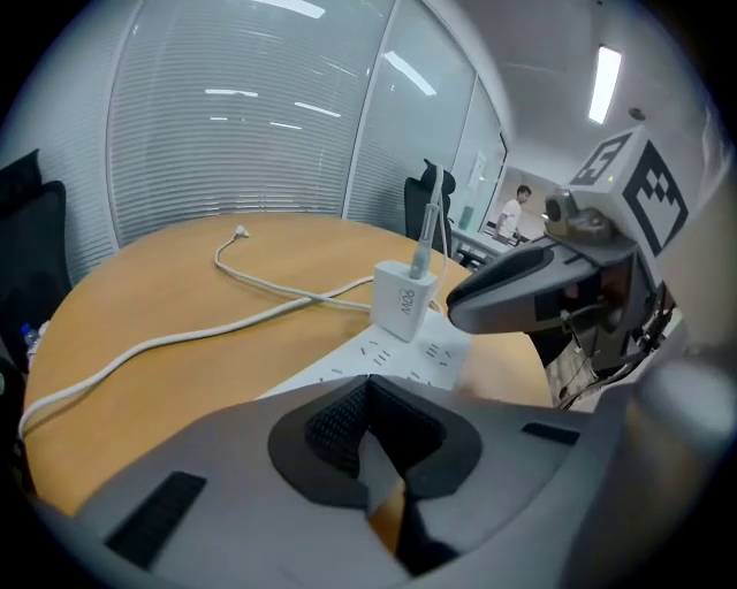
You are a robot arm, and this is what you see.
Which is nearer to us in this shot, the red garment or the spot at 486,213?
I don't see the red garment anywhere in the frame.
Give me the range from the camera to the spot at 401,178. (in m) Roughly is fine.
Close to 1.04 m.
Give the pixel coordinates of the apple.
This image doesn't seem to have an apple in it.
Which is further into the scene, the spot at 404,276 or the spot at 357,379?
The spot at 404,276 is farther.
